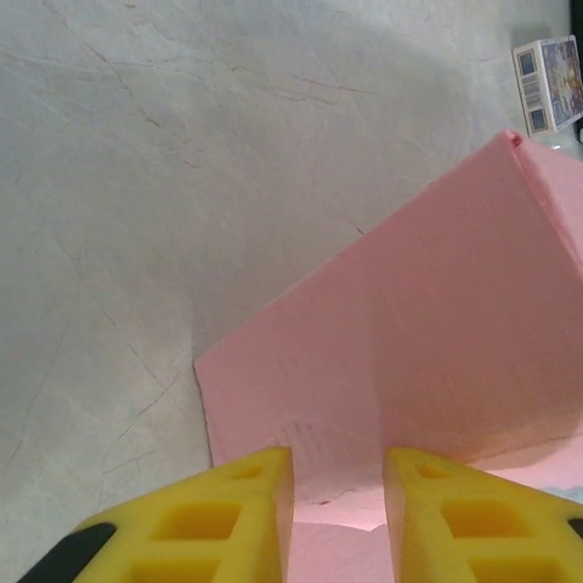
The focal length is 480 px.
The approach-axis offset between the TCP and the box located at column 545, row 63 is 0.278m.
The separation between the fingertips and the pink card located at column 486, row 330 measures 0.041m.
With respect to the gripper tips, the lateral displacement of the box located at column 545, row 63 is 0.139m to the right.
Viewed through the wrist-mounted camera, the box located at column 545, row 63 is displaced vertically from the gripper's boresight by 0.072m up.
